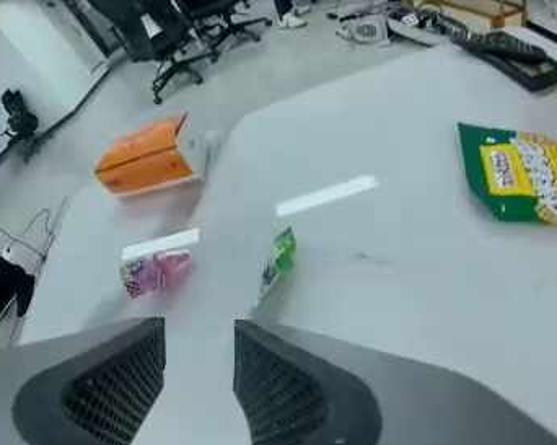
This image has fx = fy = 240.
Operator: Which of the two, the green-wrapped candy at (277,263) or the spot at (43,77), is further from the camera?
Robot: The spot at (43,77)
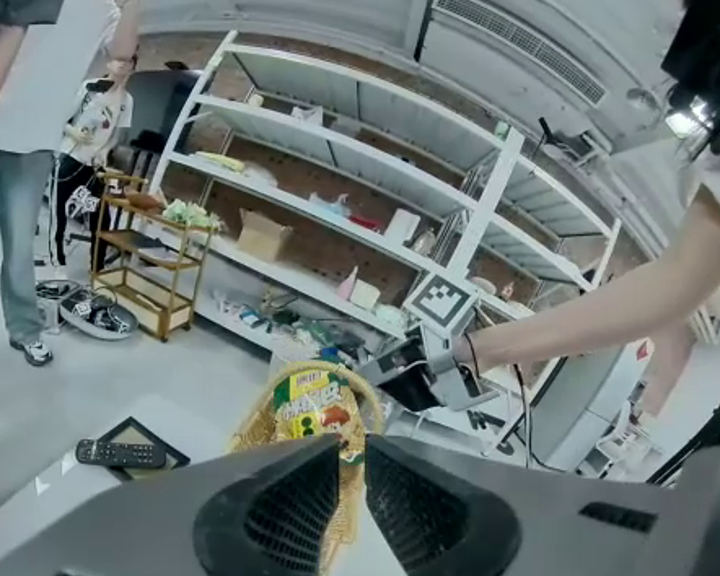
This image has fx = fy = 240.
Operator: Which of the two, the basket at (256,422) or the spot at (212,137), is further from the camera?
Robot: The spot at (212,137)
